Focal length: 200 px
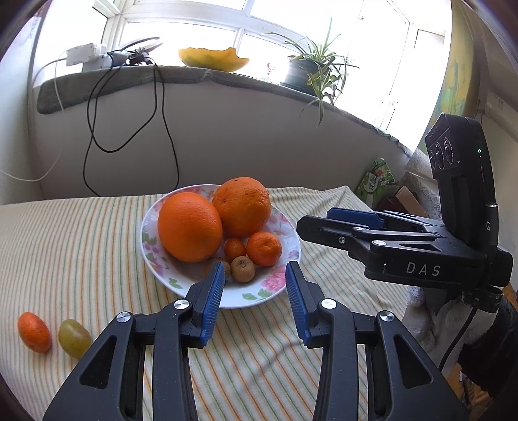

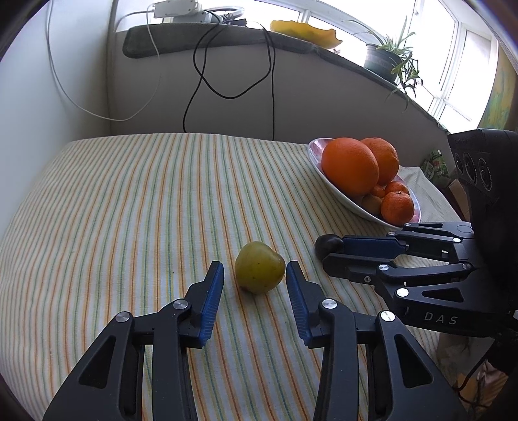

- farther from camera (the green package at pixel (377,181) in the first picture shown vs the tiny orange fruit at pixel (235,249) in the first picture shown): green package
